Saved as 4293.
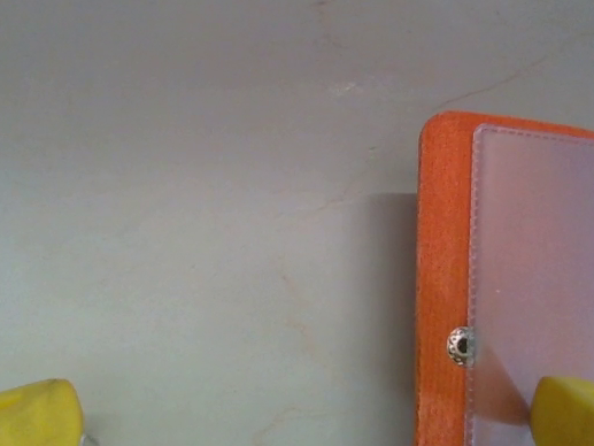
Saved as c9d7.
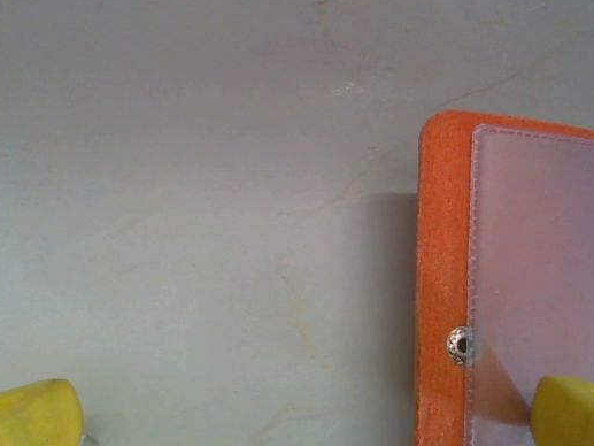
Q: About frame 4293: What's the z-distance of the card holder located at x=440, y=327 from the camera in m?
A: 0.095 meters.
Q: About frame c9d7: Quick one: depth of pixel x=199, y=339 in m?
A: 0.111 meters.
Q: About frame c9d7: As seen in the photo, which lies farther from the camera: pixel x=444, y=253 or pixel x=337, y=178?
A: Pixel x=337, y=178.
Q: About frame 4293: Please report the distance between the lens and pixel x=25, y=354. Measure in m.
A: 0.107 meters.
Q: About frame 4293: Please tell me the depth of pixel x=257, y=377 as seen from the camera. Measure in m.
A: 0.110 meters.
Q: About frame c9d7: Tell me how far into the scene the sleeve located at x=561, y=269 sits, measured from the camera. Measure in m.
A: 0.102 meters.
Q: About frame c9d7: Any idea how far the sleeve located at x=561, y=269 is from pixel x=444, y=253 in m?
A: 0.029 meters.
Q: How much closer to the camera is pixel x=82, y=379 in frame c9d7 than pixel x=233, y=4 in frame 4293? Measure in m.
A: 0.021 meters.
